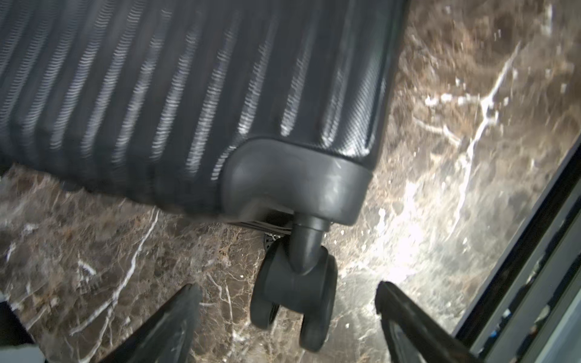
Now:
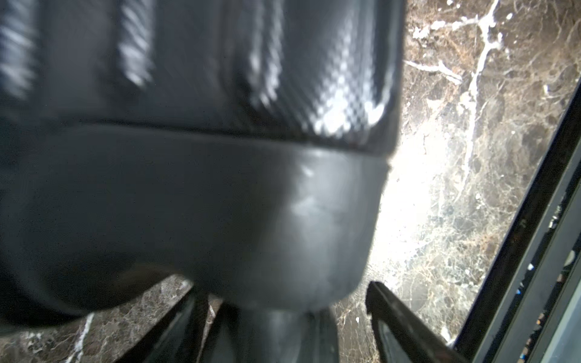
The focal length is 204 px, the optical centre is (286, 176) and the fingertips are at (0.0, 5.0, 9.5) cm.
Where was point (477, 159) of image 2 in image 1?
[467, 209]
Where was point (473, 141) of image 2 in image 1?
[466, 194]
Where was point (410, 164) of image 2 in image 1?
[410, 202]
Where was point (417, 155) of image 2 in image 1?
[417, 197]
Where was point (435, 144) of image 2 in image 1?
[433, 190]
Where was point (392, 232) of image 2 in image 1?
[387, 255]
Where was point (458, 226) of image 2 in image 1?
[446, 263]
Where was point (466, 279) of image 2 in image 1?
[447, 311]
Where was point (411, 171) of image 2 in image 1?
[410, 208]
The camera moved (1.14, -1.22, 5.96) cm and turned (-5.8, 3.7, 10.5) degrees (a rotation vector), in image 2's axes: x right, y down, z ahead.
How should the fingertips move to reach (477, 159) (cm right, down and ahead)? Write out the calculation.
Match in image 1: (467, 209)
Lens distortion: small
Corrected for the turn = (467, 209) rotated by (5.8, -3.7, -10.5) degrees = (445, 157)
Shift in x = 445 - 477 = -32 px
Pixels from centre = 445 - 286 = 159 px
Depth = (focal length * move right - pixels from centre * move ahead) / shift = (204 * 1.14 - 159 * 5.96) / (-32) = (232.56 - 947.64) / (-32) = -715.08 / (-32) = 22.3 cm
Right of the camera = (x - centre x) * depth / focal length = (477 - 286) * 22.3 / 204 = 20.9 cm
Down from the camera = (y - centre y) * depth / focal length = (159 - 176) * 22.3 / 204 = -1.9 cm
From the fingertips = (right, down, depth) - fingertips = (20.9, -1.9, 22.3) - (0.0, 5.0, 9.5) = (20.9, -6.9, 12.8) cm
If I closed now, would that point be between the fingertips? no
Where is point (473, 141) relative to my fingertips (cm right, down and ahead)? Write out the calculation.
Match in image 1: (466, 194)
Lens distortion: small
Corrected for the turn = (466, 194) rotated by (5.8, -3.7, -10.5) degrees = (443, 143)
Shift in x = 443 - 473 = -30 px
Pixels from centre = 443 - 286 = 157 px
Depth = (focal length * move right - pixels from centre * move ahead) / shift = (204 * 1.14 - 157 * 5.96) / (-30) = (232.56 - 935.72) / (-30) = -703.16 / (-30) = 23.4 cm
Right of the camera ≈ 21.6 cm
Down from the camera ≈ -3.8 cm
From the fingertips = (right, down, depth) - fingertips = (21.6, -3.8, 23.4) - (0.0, 5.0, 9.5) = (21.6, -8.8, 13.9) cm
If I closed now, would that point be between the fingertips? no
